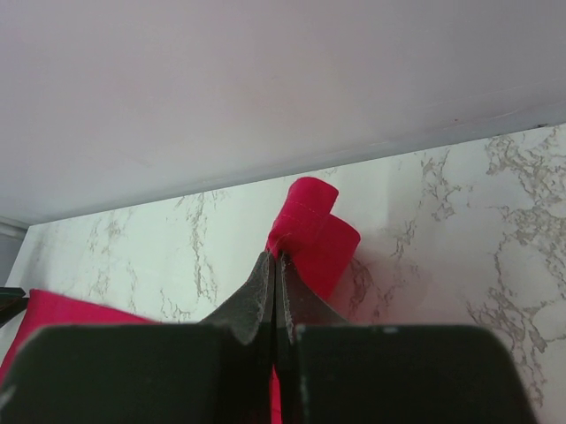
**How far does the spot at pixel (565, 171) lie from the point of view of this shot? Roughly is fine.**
17 cm.

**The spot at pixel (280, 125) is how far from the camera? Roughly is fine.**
24 cm.

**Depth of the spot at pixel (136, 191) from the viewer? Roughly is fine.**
40 cm.

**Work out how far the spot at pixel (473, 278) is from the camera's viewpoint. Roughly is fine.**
18 cm.

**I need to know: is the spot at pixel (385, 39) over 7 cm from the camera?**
Yep.

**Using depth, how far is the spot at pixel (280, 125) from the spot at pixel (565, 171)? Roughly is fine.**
16 cm.

